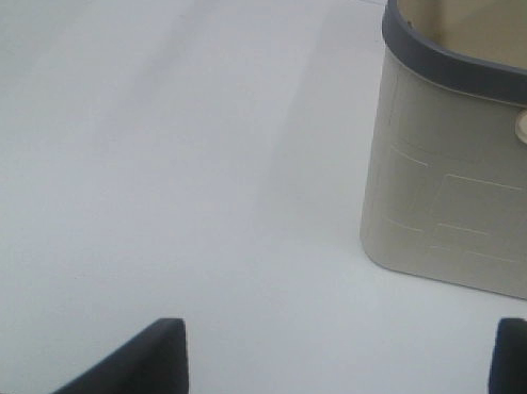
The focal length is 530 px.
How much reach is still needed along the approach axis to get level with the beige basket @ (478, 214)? 23.4 cm
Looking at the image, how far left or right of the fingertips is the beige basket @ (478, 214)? 9.9 cm to the right
